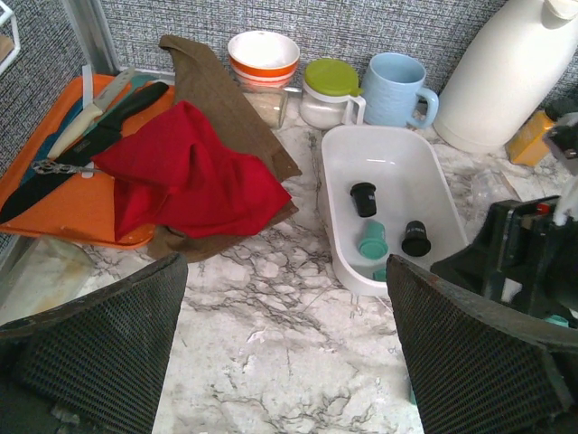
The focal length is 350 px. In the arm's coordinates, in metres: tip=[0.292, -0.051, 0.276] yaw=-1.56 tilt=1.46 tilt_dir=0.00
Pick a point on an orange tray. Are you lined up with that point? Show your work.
Orange tray: at (77, 212)
Spot straight below the gripper: (255, 375)
Gap right in the picture: about -0.239 m
Gap up in the picture: about 0.189 m
Picture right, in the arm's axes = (cos(yaw), sin(yaw)) = (cos(-1.56), sin(-1.56)) = (0.011, -1.000)
Picture up, in the arm's axes = (-sin(yaw), cos(yaw)) = (1.000, 0.011)
Move = gap right * picture right + gap up * picture up = -0.239 * (0.011, -1.000) + 0.189 * (1.000, 0.011) = (0.186, 0.241) m
New position = tip + move = (0.292, -0.051) + (0.186, 0.241) = (0.478, 0.190) m
Length of the move = sqrt(0.186^2 + 0.241^2) = 0.304 m
Lined up (within 0.02 m)? 0.304 >= 0.02, so no
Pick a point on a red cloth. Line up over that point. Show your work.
Red cloth: at (179, 180)
Spot straight below the gripper: (255, 375)
Gap right in the picture: about -0.086 m
Gap up in the picture: about 0.155 m
Picture right, in the arm's axes = (cos(yaw), sin(yaw)) = (cos(-1.56), sin(-1.56)) = (0.011, -1.000)
Picture up, in the arm's axes = (-sin(yaw), cos(yaw)) = (1.000, 0.011)
Move = gap right * picture right + gap up * picture up = -0.086 * (0.011, -1.000) + 0.155 * (1.000, 0.011) = (0.154, 0.088) m
New position = tip + move = (0.292, -0.051) + (0.154, 0.088) = (0.446, 0.037) m
Length of the move = sqrt(0.154^2 + 0.088^2) = 0.177 m
Already lined up (within 0.02 m)? 0.177 >= 0.02, so no
